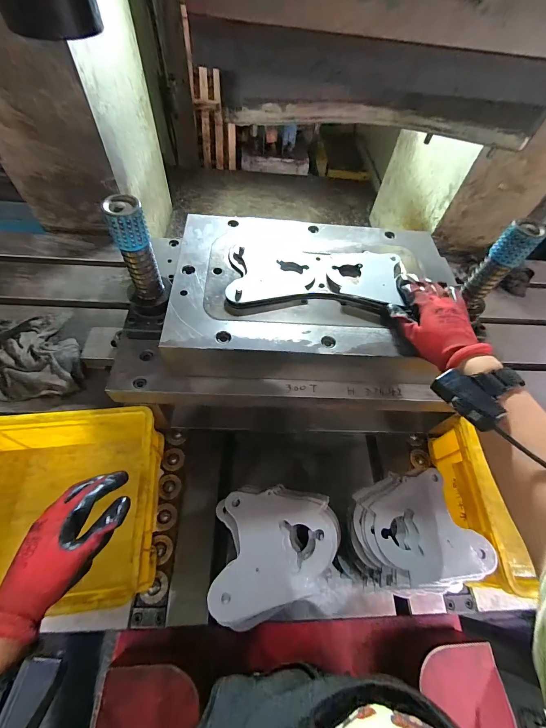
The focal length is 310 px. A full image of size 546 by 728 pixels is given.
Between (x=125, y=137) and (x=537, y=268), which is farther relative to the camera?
(x=537, y=268)

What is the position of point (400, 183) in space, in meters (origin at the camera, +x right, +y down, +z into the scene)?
(0.516, -0.731, 1.237)

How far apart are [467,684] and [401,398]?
0.43 meters

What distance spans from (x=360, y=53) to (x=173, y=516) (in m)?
0.67

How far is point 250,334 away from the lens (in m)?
0.44

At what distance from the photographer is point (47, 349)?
2.212ft

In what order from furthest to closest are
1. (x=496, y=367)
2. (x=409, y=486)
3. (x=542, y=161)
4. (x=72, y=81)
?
(x=542, y=161) > (x=72, y=81) > (x=409, y=486) > (x=496, y=367)

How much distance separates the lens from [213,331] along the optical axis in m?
0.44

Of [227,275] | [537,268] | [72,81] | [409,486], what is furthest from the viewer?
[537,268]

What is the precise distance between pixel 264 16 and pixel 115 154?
2.746ft

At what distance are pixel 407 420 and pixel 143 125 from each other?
1300 millimetres

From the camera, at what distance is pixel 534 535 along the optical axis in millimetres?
299

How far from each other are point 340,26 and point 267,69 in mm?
60

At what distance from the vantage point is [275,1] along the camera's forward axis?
19.8cm

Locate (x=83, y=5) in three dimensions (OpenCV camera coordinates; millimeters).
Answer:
(-155, -293, 250)

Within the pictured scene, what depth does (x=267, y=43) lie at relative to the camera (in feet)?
0.72

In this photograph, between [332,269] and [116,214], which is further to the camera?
[332,269]

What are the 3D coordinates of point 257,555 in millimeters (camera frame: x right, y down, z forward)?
(-19, 242, 386)

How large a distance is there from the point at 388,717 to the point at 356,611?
1.116 ft

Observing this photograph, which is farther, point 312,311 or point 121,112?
point 121,112

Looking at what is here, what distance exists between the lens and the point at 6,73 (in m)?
0.69

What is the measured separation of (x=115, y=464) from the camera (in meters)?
0.63

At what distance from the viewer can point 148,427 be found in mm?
507
